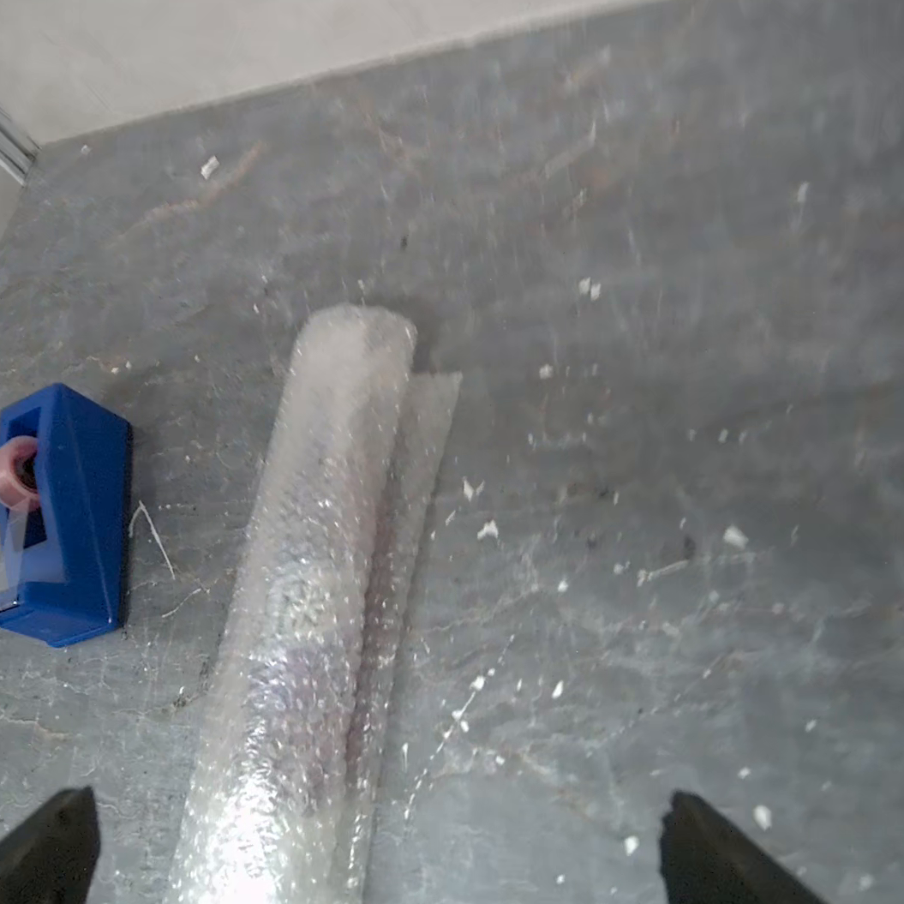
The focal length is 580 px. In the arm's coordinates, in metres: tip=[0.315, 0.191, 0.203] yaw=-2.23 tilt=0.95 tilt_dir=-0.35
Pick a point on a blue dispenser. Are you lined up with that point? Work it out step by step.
Blue dispenser: pixel (63, 517)
Going straight down, the gripper lands at: (556, 788)
Offset right in the image ≈ -0.283 m
Offset up in the image ≈ 0.140 m
Image right, in the arm's axes = (cos(yaw), sin(yaw)) = (cos(-2.23), sin(-2.23)) = (-0.612, -0.790)
Image up, in the arm's axes = (-sin(yaw), cos(yaw)) = (0.790, -0.612)
Move = offset right · image right + offset up · image up = -0.283 · (-0.612, -0.790) + 0.140 · (0.790, -0.612) = (0.284, 0.138) m
Goal = tip + move = (0.315, 0.191) + (0.284, 0.138) = (0.599, 0.329) m
Length of the move = √(0.284² + 0.138²) = 0.316 m
Lined up (within 0.02 m)? 0.316 ≥ 0.02, so no
